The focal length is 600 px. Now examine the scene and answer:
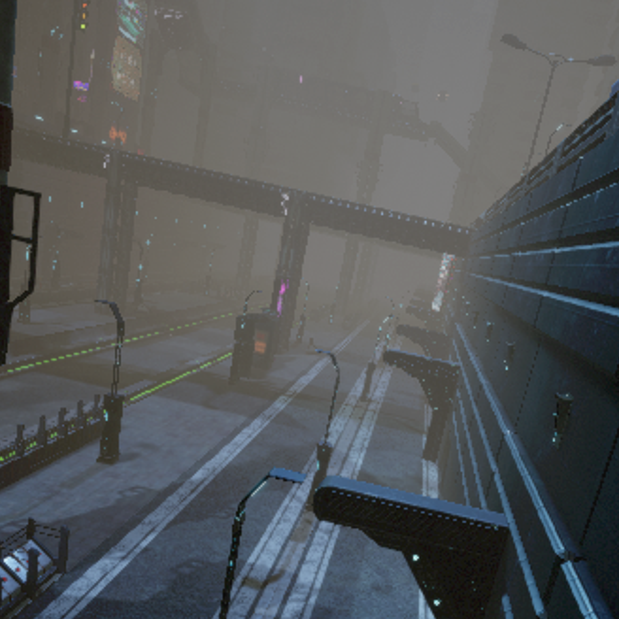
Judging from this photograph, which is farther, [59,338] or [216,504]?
[59,338]

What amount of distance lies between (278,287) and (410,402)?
39.6 feet

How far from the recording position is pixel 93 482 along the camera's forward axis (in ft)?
66.4

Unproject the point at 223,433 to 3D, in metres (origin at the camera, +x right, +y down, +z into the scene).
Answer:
(-3.78, 5.69, 27.27)

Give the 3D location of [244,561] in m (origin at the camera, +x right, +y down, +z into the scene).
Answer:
(-1.85, 7.22, 16.61)

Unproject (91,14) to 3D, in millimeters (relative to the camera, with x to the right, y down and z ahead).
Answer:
(-27324, -36923, 90305)

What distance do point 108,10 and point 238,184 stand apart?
1676 inches

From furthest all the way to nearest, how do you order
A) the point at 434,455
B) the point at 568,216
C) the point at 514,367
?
the point at 434,455 > the point at 514,367 > the point at 568,216

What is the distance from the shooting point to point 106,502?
18921 millimetres

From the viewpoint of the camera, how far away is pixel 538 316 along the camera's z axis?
12.5 metres

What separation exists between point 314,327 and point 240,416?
36.6 meters

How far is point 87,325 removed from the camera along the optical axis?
147 ft

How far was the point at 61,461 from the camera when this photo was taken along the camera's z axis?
21.5m

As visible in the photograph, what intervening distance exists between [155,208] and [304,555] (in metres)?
74.1

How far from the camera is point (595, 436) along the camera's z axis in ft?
25.1

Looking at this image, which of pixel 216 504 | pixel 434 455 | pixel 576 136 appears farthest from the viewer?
pixel 434 455

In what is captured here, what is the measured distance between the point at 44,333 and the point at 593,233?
3701 cm

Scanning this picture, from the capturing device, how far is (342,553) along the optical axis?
1786cm

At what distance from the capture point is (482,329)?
2435 centimetres

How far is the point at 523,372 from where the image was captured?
13.6m

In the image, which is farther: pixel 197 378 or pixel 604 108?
pixel 197 378

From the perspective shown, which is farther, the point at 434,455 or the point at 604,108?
the point at 434,455

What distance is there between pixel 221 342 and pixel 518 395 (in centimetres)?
4213
